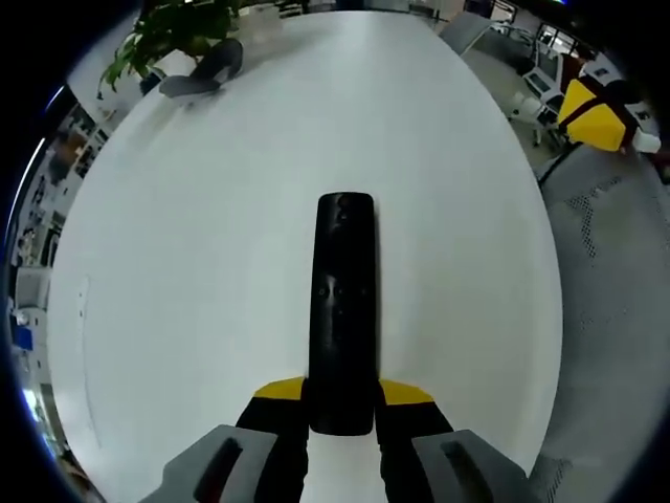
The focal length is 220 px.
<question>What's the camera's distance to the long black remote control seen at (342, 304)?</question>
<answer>The camera is 114 millimeters from the long black remote control seen at (342, 304).</answer>
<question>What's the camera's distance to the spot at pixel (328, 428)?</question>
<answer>The camera is 93 millimeters from the spot at pixel (328, 428).</answer>
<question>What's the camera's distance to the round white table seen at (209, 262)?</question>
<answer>The camera is 147 millimeters from the round white table seen at (209, 262).</answer>
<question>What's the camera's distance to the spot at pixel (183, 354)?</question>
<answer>The camera is 128 millimeters from the spot at pixel (183, 354).</answer>
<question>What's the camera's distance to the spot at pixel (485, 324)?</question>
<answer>The camera is 127 millimeters from the spot at pixel (485, 324).</answer>
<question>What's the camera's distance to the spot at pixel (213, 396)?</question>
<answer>The camera is 119 millimeters from the spot at pixel (213, 396).</answer>
